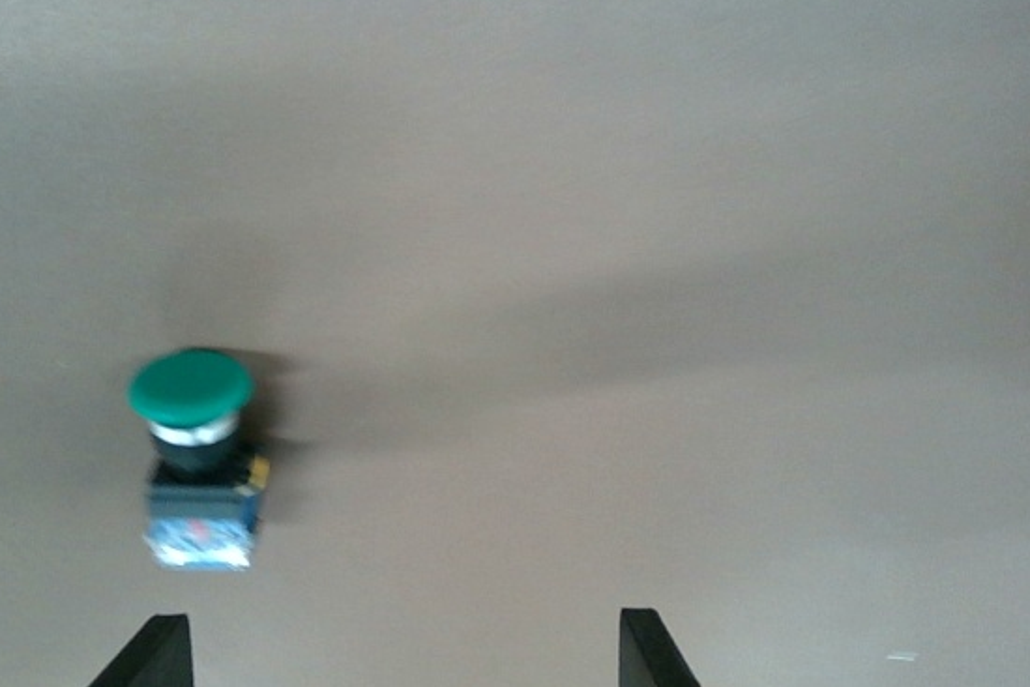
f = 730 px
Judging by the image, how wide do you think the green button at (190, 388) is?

3.7 centimetres.

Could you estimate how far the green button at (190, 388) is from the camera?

24.1 centimetres.

